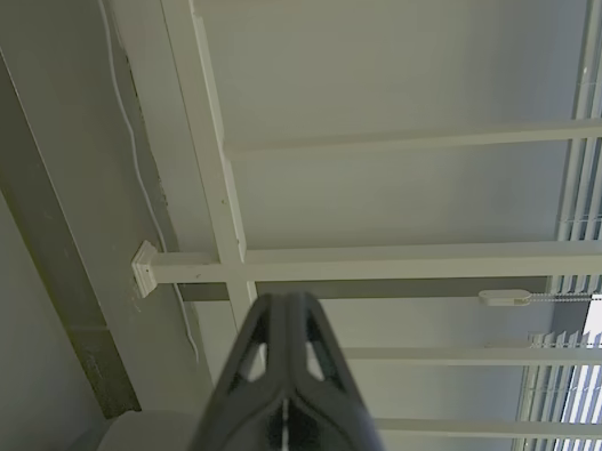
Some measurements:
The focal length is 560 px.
Input: Figure out whether the spot at pixel (130,393) or the spot at pixel (26,392) is nearer the camera.
Output: spot at pixel (26,392)
Input: From the spot at pixel (175,158), how far is the spot at pixel (129,307) in cm? Digits only.
Output: 29.7
Input: Camera distance of the spot at pixel (222,187) in cm? Digits only.
Output: 83.2
